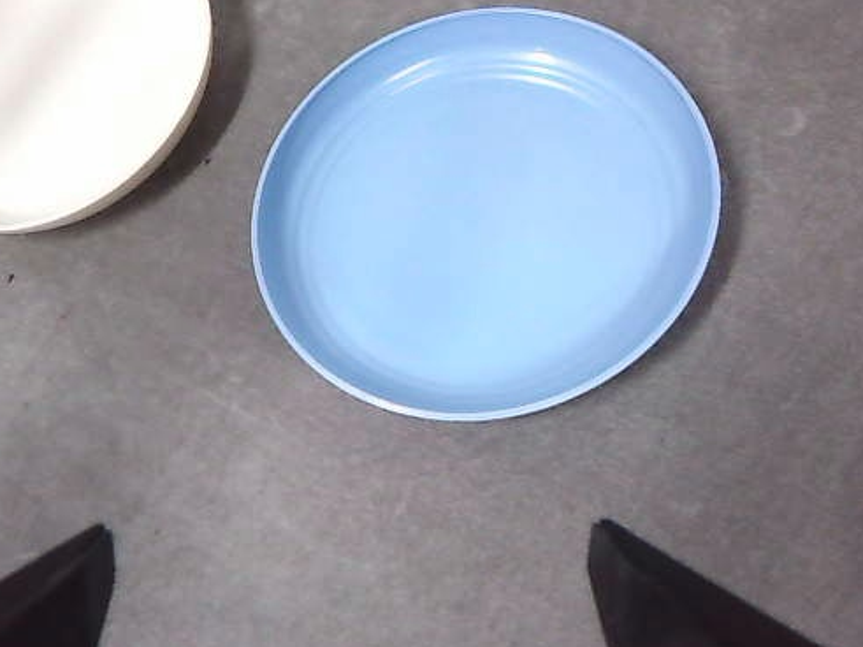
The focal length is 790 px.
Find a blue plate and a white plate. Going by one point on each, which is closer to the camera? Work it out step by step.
Blue plate: pixel (487, 201), depth ≈ 36.4 cm
White plate: pixel (50, 83), depth ≈ 45.3 cm
Depths: 36.4 < 45.3
Answer: blue plate
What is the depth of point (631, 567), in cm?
10.5
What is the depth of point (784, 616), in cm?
28.5
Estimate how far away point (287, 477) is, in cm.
34.7
